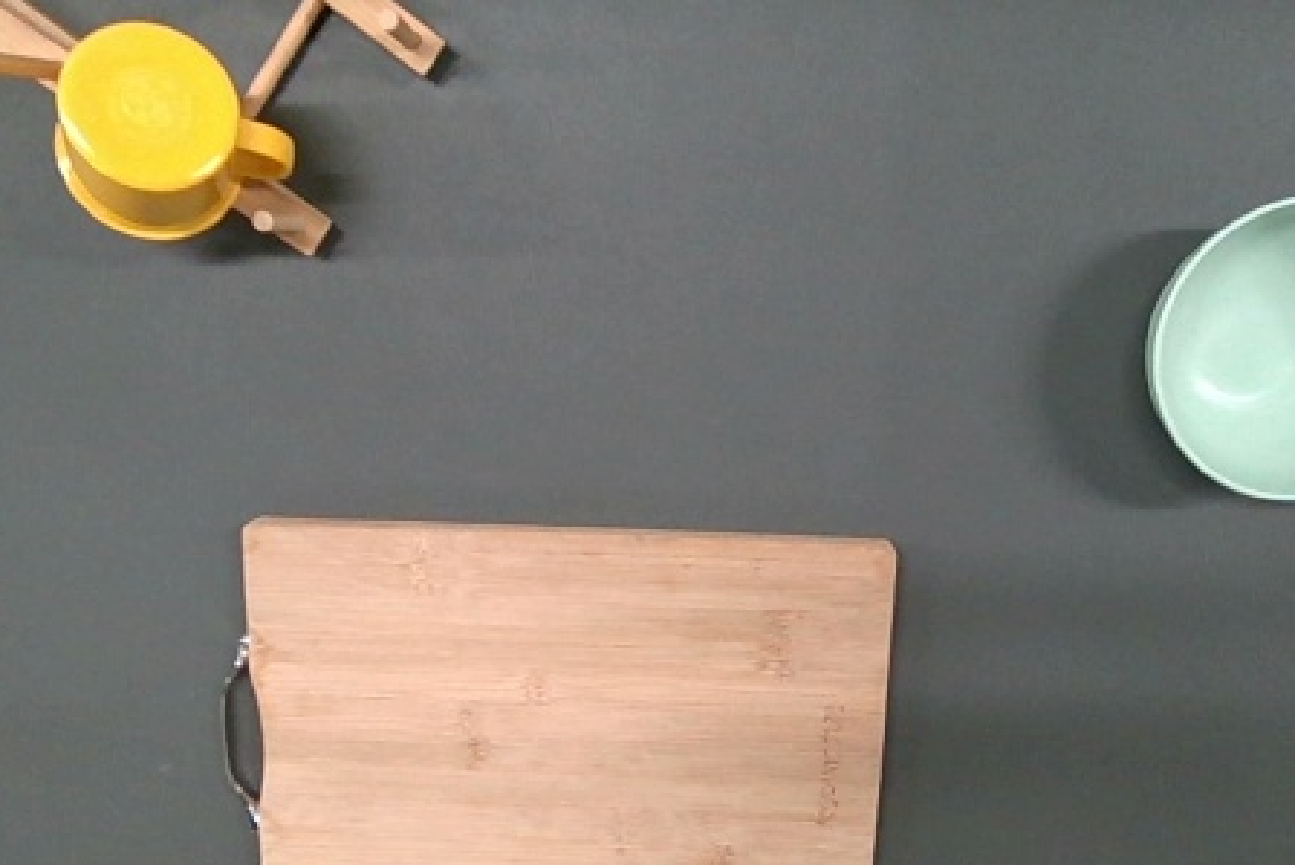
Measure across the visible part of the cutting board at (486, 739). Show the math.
True size ≈ 32.3 cm
Edge pixels: (265, 730), (880, 756)
Size in the image = √((880 - 265)² + (756 - 730)²) = 616 px
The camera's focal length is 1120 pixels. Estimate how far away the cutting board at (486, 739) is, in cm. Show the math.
Distance from the camera = focal length × true size / size in the image = 1120 × 32.3 / 616 = 58.7 cm
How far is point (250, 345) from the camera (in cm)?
56.0
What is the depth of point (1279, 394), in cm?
53.2
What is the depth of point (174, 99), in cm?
44.2
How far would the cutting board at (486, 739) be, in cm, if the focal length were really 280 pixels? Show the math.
Distance from the camera = focal length × true size / size in the image = 280 × 32.3 / 616 = 14.7 cm
